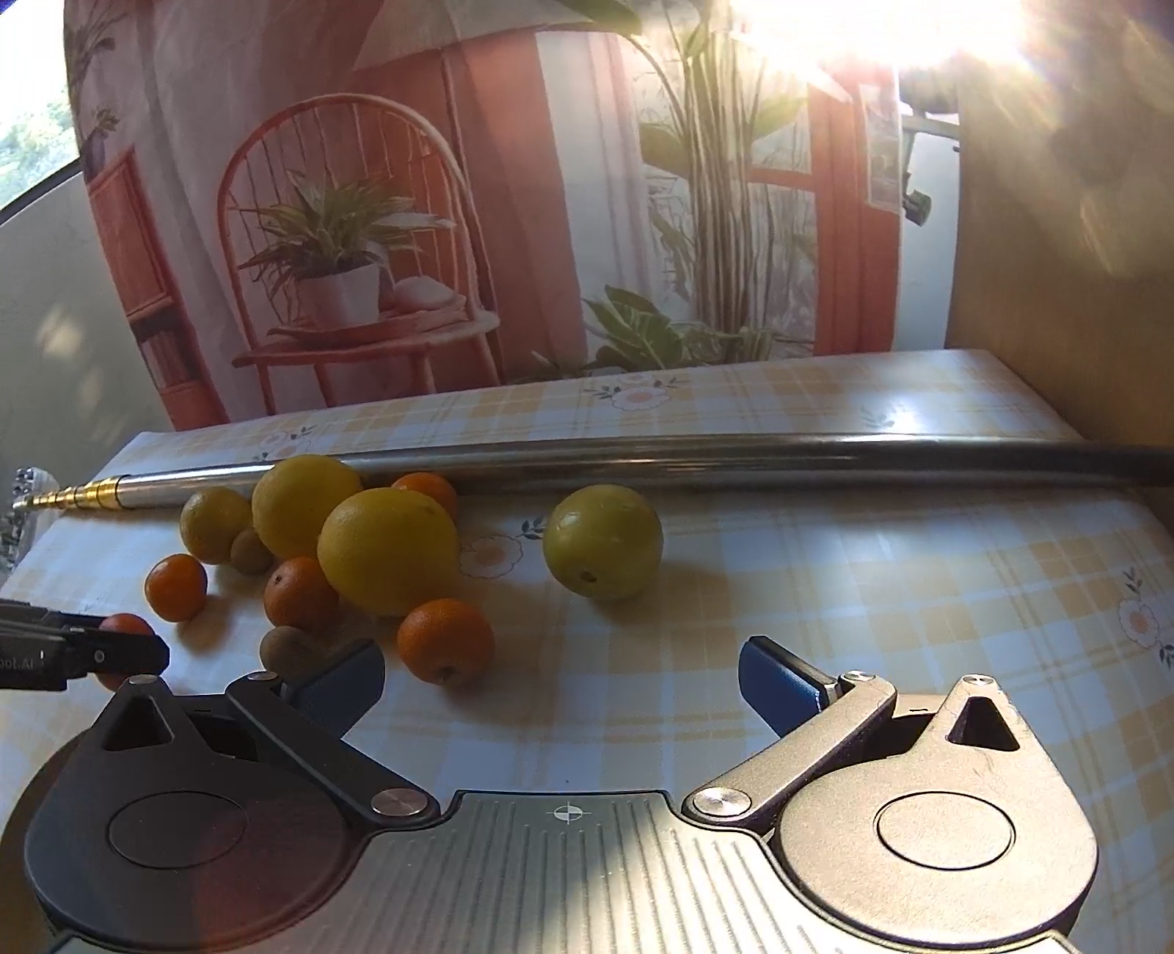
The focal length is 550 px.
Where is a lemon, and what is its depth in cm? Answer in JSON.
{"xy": [389, 548], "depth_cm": 20.7}
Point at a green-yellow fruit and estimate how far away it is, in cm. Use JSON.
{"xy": [605, 538], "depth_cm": 20.1}
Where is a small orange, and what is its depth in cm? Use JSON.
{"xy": [446, 637], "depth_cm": 18.9}
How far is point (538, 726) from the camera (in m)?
0.18
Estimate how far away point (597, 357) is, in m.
0.68
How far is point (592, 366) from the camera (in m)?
0.69
